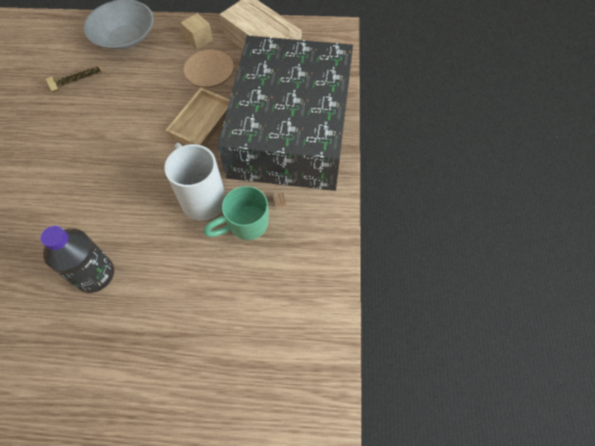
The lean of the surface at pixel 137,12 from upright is 44°.
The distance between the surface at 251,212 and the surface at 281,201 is 5.4 cm.
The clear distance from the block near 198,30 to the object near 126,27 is 5.8 cm.
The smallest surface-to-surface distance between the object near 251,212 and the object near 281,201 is 1.8 cm.
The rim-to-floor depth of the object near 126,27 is 3.4 cm.
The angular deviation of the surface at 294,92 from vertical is 90°.
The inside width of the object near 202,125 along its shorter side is 6.2 cm.
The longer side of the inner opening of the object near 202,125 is 10.5 cm.
